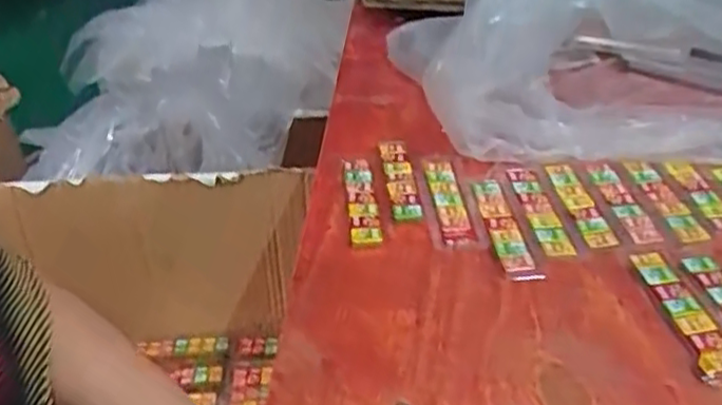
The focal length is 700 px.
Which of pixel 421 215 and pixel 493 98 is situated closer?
pixel 421 215

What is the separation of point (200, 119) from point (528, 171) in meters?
0.592

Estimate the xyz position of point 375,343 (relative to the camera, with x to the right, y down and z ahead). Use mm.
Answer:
(10, 100, 492)

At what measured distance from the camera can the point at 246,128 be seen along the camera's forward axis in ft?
3.613

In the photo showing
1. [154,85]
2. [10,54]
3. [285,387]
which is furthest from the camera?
[10,54]

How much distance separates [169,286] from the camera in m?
0.886

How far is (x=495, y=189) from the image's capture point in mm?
619

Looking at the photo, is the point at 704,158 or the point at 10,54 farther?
the point at 10,54

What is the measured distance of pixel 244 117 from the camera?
3.630 ft

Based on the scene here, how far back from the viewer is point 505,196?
2.015 ft

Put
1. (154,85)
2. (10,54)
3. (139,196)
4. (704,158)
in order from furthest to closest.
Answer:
(10,54), (154,85), (139,196), (704,158)

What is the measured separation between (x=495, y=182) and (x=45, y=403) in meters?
0.414

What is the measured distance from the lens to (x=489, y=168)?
653 millimetres

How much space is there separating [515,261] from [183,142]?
2.587 feet

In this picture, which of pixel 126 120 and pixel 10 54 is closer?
pixel 126 120

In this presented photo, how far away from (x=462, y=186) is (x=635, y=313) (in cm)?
18.3

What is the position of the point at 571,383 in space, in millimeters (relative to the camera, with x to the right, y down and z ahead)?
(141, 121, 465)

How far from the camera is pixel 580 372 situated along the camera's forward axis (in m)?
0.469

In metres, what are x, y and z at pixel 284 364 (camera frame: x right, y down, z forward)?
(-0.052, 0.111, 0.476)

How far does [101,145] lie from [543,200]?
2.493 feet

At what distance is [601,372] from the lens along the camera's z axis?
470 mm

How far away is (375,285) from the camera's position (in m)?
0.532

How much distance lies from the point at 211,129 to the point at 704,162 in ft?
2.250
